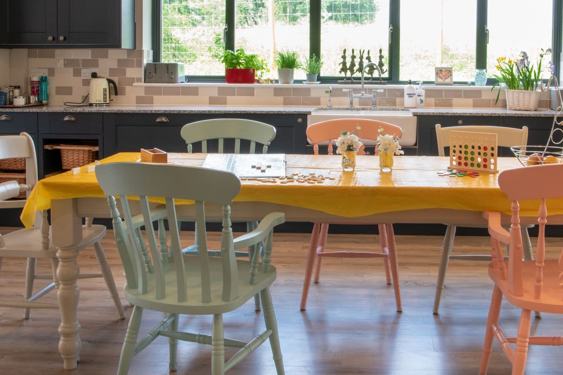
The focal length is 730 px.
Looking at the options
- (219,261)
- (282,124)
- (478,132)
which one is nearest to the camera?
(219,261)

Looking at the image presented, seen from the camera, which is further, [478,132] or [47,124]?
[47,124]

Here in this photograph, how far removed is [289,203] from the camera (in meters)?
2.72

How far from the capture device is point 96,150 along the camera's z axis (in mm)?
5684

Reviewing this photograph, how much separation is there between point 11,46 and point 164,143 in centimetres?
153

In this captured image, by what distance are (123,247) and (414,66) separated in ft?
13.9

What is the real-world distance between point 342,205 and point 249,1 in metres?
3.96

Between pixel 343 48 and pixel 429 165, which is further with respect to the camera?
pixel 343 48

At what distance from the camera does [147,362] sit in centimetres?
305

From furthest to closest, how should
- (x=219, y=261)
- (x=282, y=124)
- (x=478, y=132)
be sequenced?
(x=282, y=124)
(x=478, y=132)
(x=219, y=261)

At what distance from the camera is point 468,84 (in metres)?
6.04

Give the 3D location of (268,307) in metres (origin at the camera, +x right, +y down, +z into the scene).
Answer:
(-0.04, 0.43, 2.63)

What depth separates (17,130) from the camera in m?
5.66

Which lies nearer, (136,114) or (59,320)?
(59,320)

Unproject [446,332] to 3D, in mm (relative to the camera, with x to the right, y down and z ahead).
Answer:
(748, 659, 3285)

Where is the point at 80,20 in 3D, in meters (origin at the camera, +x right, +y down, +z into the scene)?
(-1.57, -1.31, 5.82)

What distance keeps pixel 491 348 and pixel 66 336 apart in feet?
5.40

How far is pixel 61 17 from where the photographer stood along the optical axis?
5.84 meters

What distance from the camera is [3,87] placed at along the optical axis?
6024mm

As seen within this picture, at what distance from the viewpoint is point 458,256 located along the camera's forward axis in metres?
3.49

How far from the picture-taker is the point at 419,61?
6.14 metres

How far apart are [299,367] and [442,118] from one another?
2917 mm

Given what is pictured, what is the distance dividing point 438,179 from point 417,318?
36.4 inches
